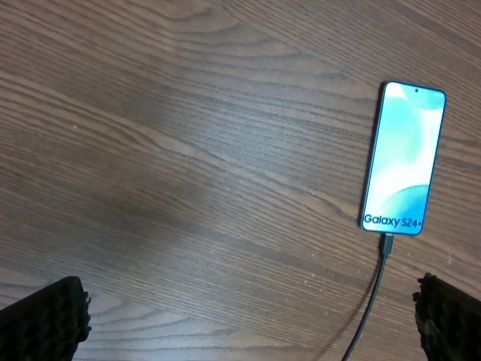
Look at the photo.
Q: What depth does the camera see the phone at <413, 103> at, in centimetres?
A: Estimated at 33.6 centimetres.
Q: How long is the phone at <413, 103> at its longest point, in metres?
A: Roughly 0.156 metres at its longest.
